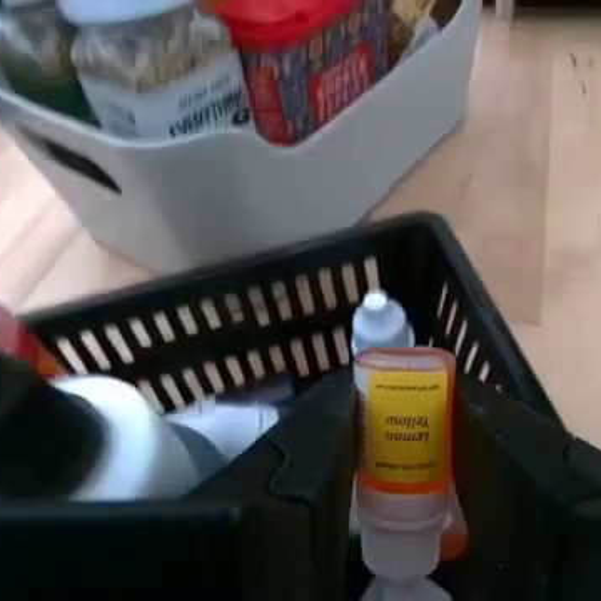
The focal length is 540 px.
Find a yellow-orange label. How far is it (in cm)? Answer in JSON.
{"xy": [406, 411], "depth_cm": 9.2}
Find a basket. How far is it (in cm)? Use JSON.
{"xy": [194, 334], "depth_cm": 16.4}
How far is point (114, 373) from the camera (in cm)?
16.7
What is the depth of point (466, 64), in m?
0.26
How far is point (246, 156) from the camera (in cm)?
16.0
